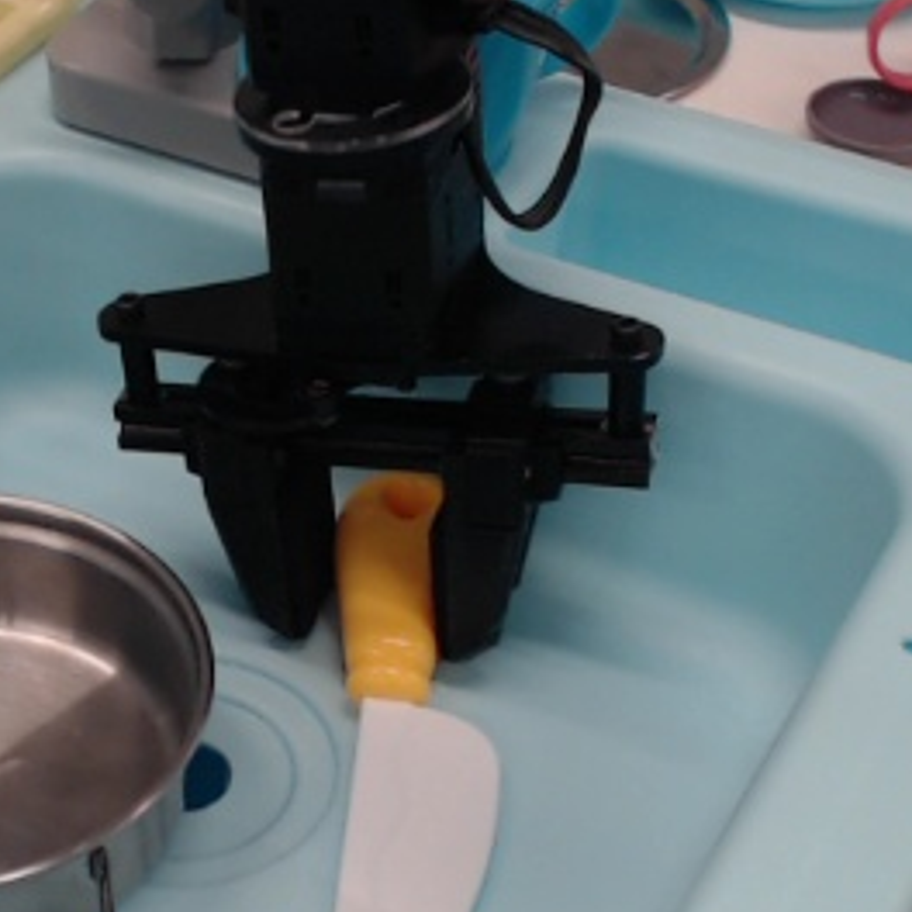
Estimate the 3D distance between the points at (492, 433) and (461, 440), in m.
0.007
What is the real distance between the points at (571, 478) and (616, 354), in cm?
2.8
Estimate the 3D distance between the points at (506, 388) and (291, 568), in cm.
5.8
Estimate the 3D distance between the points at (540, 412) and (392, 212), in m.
0.051
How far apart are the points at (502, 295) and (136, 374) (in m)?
0.070
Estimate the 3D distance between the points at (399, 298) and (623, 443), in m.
0.049
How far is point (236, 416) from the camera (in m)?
0.386
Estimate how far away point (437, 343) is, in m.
0.367
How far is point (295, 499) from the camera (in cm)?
40.6
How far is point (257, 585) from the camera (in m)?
0.406
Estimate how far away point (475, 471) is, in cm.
37.3
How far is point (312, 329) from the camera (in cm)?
36.9
